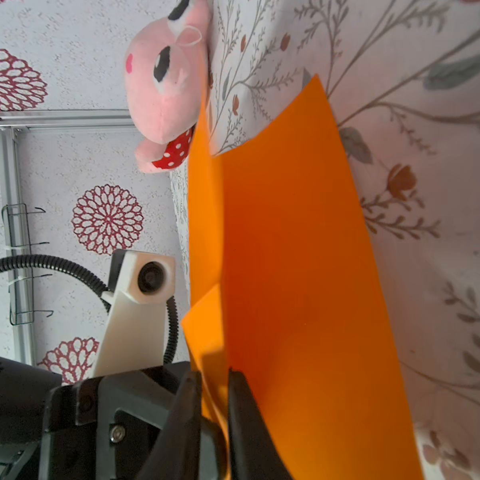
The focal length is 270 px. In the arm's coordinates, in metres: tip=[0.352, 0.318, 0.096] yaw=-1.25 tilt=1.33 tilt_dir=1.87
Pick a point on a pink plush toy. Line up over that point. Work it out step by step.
Pink plush toy: pixel (165, 55)
Spot straight below the gripper: (219, 385)
Offset right in the picture ≈ -0.208 m
Offset up in the picture ≈ 0.114 m
Picture right, in the arm's axes = (cos(yaw), sin(yaw)) = (cos(-1.25), sin(-1.25)) = (0.315, -0.949)
Picture up, in the arm's axes = (-sin(yaw), cos(yaw)) = (0.949, 0.315)
Move = offset right · picture right + offset up · picture up = -0.208 · (0.315, -0.949) + 0.114 · (0.949, 0.315) = (0.043, 0.233) m
New position = tip + move = (0.352, 0.318) + (0.043, 0.233) = (0.395, 0.551) m
Length of the move = √(0.043² + 0.233²) = 0.237 m
Lined up already (within 0.02 m)? 0.237 ≥ 0.02, so no
